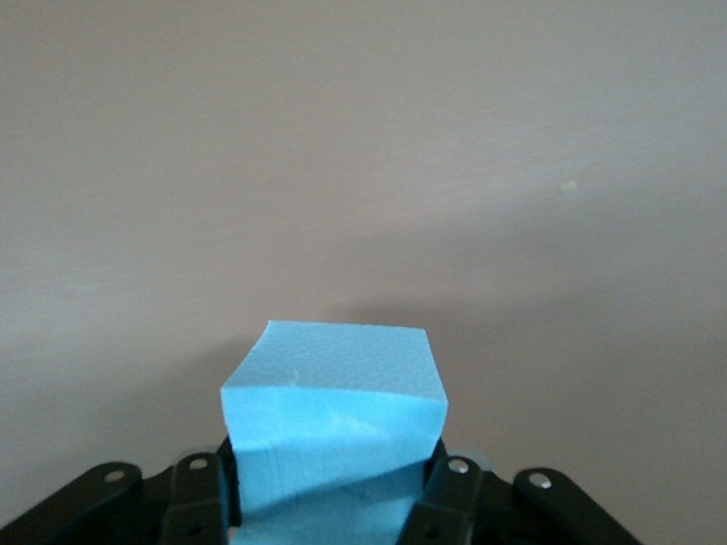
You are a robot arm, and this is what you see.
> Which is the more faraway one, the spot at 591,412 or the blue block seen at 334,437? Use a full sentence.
Given the spot at 591,412 and the blue block seen at 334,437, the farther one from the lens is the spot at 591,412.
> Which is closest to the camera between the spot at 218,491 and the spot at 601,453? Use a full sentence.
Looking at the spot at 218,491 and the spot at 601,453, the camera sits closer to the spot at 218,491.
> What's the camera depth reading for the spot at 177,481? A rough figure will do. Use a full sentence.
From the lens, the spot at 177,481 is about 0.11 m away.
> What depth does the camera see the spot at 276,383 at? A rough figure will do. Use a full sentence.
The camera's distance to the spot at 276,383 comes out to 0.11 m.
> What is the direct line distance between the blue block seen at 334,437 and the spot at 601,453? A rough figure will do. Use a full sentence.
The spot at 601,453 lies at a distance from the blue block seen at 334,437 of about 0.21 m.
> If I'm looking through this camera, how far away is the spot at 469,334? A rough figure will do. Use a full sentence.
From the viewpoint of this photo, the spot at 469,334 is 0.24 m away.
